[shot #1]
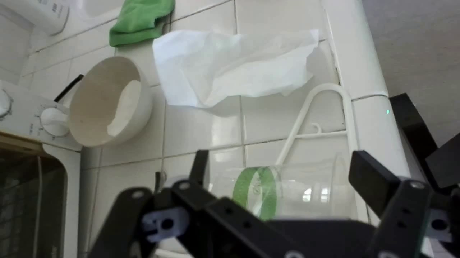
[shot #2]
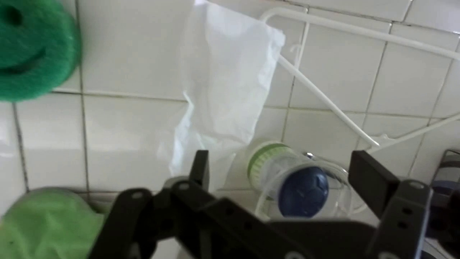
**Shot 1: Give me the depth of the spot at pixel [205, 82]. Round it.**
33cm.

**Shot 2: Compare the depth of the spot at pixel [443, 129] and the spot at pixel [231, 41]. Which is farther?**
The spot at pixel [443, 129].

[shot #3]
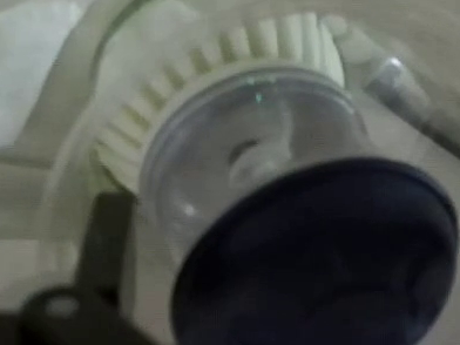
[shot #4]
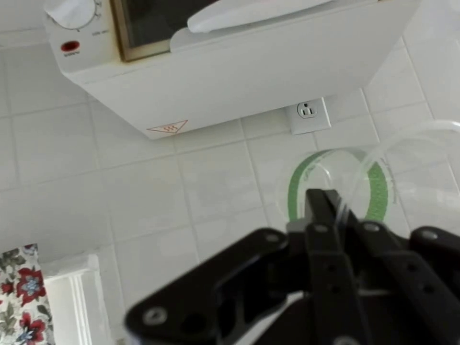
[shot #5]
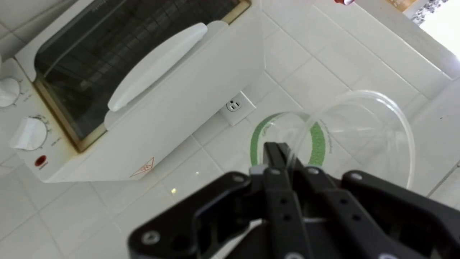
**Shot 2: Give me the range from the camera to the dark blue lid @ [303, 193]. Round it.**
24cm.

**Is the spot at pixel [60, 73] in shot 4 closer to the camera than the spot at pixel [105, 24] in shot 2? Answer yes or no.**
No.

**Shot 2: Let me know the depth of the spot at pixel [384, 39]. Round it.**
31cm.

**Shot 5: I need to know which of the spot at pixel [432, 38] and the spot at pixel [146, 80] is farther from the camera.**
The spot at pixel [432, 38].

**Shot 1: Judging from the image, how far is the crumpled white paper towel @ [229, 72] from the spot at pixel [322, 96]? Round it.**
12cm.

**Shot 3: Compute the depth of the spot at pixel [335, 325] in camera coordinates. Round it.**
16cm.

